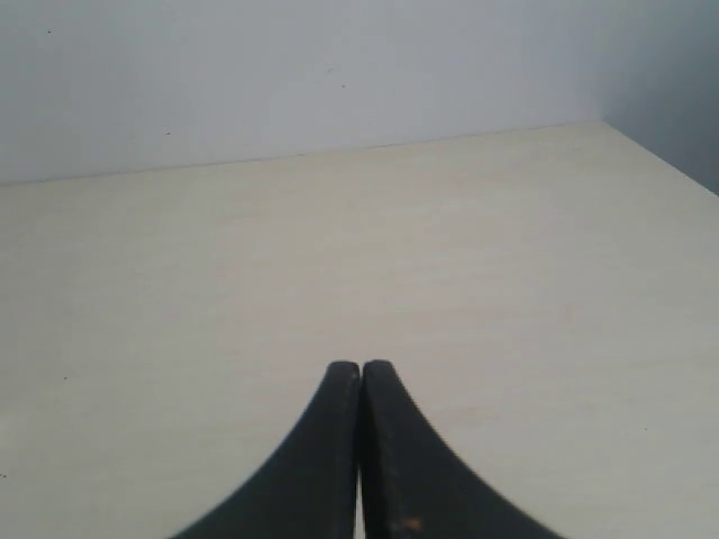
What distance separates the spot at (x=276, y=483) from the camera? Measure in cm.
7.3
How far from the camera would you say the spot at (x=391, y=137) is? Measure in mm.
675
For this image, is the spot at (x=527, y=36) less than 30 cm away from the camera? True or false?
False.
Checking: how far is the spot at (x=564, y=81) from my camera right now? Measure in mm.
672
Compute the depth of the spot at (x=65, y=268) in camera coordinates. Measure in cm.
47.9
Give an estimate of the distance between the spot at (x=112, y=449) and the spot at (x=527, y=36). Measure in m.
0.576
